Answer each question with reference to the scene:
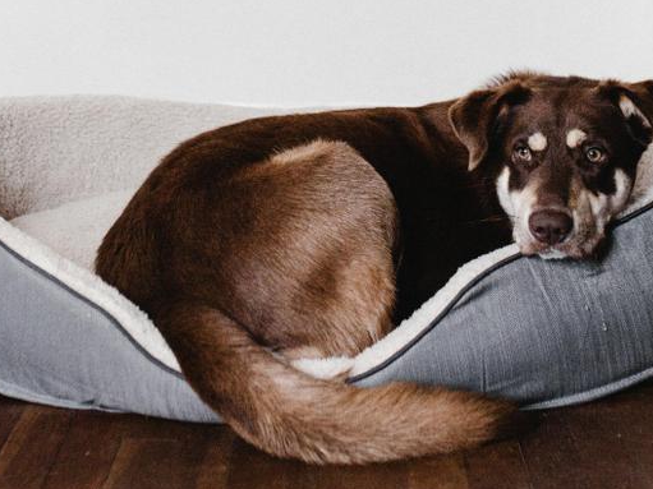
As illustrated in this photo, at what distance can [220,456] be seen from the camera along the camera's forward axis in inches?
87.5

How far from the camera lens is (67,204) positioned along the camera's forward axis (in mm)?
3342

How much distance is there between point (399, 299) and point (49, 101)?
4.16 feet

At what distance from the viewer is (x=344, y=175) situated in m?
2.52

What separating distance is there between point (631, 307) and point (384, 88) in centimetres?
141

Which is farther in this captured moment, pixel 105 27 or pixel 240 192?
pixel 105 27

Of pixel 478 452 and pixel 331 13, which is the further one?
pixel 331 13

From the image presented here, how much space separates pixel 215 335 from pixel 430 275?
2.22 ft

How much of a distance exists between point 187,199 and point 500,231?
0.75 meters

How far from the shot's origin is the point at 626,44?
3.66m

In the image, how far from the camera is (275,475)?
6.99 ft

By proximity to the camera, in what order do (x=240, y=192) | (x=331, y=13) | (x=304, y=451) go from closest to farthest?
(x=304, y=451) → (x=240, y=192) → (x=331, y=13)

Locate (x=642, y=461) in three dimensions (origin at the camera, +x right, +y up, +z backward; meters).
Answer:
(0.55, -0.38, -2.22)

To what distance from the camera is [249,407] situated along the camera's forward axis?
2.09m

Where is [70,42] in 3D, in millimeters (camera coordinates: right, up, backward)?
(-748, 591, -3711)

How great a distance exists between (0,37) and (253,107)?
2.54 feet

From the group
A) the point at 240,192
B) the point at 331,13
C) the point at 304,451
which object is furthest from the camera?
the point at 331,13

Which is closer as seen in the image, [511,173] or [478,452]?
[478,452]

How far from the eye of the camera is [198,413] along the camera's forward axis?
90.9 inches

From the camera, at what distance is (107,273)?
8.15 ft

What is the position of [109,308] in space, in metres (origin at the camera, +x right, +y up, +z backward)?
(-0.40, -0.12, -2.35)

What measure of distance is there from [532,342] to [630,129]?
2.00ft

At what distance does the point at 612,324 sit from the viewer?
248 cm
